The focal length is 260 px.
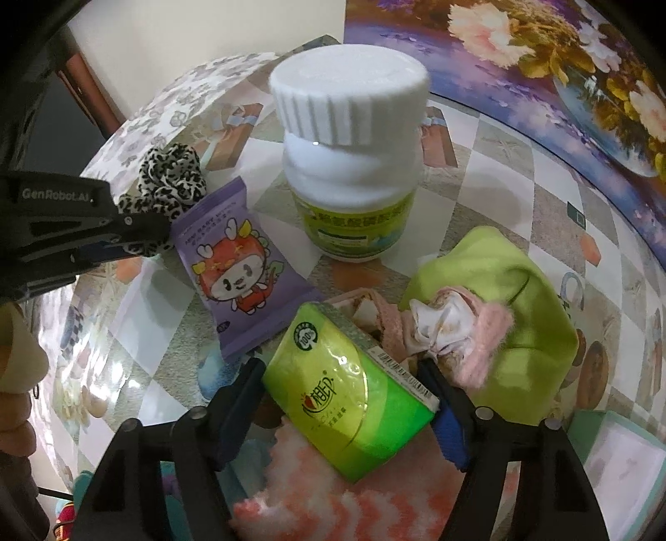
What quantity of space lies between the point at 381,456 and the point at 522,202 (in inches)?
7.76

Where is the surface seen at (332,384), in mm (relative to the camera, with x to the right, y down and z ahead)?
(-2, 33, 89)

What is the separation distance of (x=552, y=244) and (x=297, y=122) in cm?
19.2

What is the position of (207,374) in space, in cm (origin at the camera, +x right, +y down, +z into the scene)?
(-7.7, 4.8, 13.3)

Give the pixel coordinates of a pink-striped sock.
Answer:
[333,500]

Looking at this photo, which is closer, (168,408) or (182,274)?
(168,408)

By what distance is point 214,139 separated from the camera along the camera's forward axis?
0.607 feet

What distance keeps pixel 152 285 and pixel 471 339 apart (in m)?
0.20

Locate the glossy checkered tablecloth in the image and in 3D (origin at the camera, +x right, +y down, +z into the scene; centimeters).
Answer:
(499,175), at (13.2, -9.6, 16.1)

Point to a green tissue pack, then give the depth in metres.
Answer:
(354,391), 0.085 metres

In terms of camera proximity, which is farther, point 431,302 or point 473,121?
point 473,121

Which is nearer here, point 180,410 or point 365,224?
point 365,224

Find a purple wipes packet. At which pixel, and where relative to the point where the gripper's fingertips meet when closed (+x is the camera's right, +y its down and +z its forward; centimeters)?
(233, 271), offset (-5.7, -4.8, 0.1)

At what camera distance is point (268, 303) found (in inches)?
5.12

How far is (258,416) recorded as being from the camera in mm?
124

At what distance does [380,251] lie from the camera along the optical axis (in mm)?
131

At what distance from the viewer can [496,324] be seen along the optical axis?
3.78 inches

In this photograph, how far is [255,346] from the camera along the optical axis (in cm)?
13.3

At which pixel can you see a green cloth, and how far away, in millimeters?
(512, 316), 97 millimeters

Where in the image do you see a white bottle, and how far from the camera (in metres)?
(349,166), 0.074 metres

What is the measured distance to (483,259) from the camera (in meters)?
0.11

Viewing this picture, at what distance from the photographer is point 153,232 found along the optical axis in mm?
124

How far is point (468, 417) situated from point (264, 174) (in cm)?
19.5
